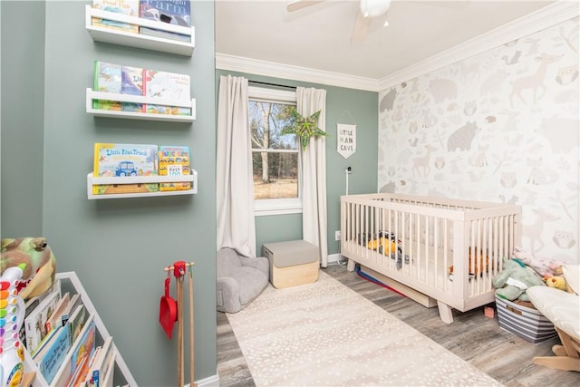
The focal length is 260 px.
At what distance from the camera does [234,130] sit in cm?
278

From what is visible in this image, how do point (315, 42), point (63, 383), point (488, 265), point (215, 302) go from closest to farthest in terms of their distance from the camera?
point (63, 383) < point (215, 302) < point (488, 265) < point (315, 42)

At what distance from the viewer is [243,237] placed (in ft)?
9.29

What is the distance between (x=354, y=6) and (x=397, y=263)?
7.09 ft

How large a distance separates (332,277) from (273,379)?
1539 mm

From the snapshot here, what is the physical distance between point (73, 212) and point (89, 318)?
1.45 ft

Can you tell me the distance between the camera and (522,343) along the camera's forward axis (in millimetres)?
1717

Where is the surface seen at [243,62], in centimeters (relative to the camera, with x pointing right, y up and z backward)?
(-51, 143, -280)

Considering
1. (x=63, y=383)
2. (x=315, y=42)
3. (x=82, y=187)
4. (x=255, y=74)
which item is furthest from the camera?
(x=255, y=74)

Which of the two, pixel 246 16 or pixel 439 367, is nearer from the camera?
pixel 439 367

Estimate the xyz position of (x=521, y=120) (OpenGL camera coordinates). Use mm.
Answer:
(1949, 610, -2162)

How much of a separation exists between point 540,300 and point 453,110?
1.89 m

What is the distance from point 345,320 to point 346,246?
116cm

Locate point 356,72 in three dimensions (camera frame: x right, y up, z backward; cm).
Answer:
(84, 151, -323)

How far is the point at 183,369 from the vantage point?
47.7 inches

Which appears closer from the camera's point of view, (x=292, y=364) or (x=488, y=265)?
(x=292, y=364)

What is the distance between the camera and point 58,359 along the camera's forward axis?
0.82m

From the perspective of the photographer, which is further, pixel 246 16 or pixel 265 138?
pixel 265 138

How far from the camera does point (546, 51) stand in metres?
2.01

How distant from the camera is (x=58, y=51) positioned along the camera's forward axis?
1044 mm

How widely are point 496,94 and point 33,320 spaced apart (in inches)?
130

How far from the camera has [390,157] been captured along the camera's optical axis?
342 cm

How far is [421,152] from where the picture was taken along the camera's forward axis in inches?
118
